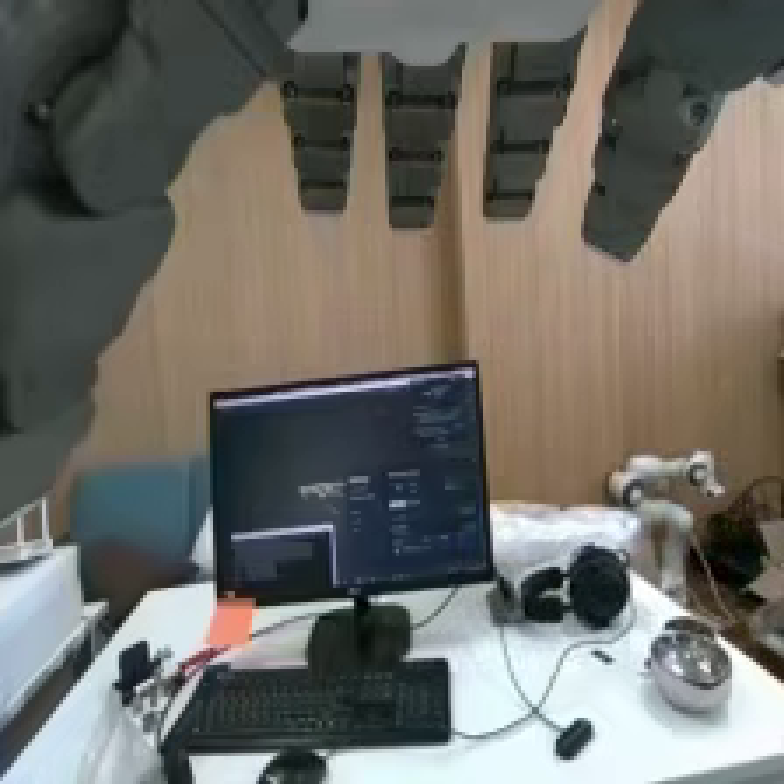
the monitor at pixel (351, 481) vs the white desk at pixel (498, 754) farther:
The monitor
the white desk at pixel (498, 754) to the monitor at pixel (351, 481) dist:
437 mm
